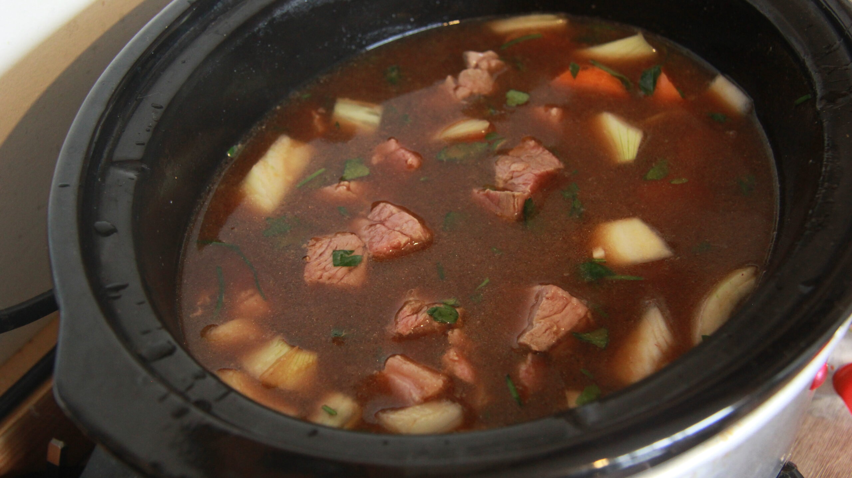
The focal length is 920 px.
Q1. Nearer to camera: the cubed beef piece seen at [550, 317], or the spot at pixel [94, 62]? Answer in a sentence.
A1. Between the cubed beef piece seen at [550, 317] and the spot at pixel [94, 62], the one closer to the camera is the cubed beef piece seen at [550, 317].

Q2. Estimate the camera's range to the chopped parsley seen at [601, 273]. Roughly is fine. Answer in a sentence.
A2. The distance between the lens and the chopped parsley seen at [601, 273] is 37 cm.

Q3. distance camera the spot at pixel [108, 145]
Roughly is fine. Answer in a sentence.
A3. From the viewpoint of this photo, the spot at pixel [108, 145] is 35 cm away.

